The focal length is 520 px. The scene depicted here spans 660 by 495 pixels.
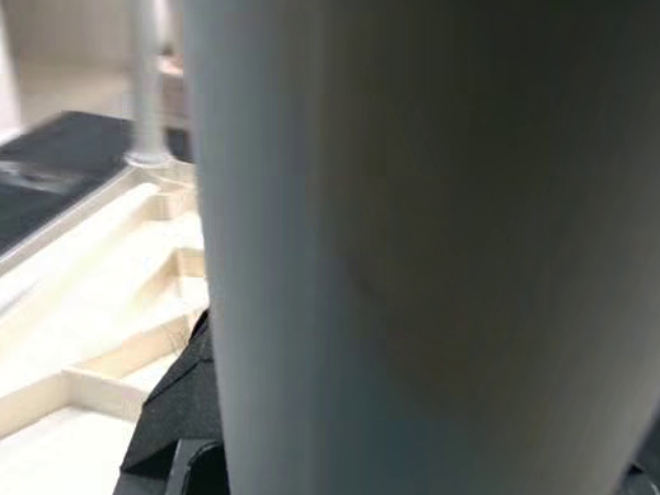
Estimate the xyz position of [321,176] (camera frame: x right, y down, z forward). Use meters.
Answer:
(-0.001, -0.006, 0.043)

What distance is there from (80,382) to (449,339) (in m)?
0.354

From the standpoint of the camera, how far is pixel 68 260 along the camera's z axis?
0.448 metres

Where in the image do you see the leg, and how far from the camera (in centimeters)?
(433, 238), 4.4 centimeters

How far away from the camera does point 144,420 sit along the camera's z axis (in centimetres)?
7.2

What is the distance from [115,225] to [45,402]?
0.685ft

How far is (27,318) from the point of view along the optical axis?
0.393m

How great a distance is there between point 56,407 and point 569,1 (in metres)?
0.384

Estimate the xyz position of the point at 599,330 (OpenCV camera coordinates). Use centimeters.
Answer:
(2.5, 0.8, 5.0)

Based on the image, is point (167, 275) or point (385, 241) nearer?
point (385, 241)

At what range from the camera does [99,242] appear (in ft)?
1.580

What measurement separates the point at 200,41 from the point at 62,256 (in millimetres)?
463

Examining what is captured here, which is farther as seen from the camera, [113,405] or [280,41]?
[113,405]

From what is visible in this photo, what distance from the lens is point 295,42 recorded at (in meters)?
0.039

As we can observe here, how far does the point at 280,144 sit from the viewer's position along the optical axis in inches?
1.69

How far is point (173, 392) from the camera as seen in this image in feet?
0.244

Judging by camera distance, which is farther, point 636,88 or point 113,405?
point 113,405

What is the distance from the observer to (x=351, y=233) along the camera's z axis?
4.5 centimetres
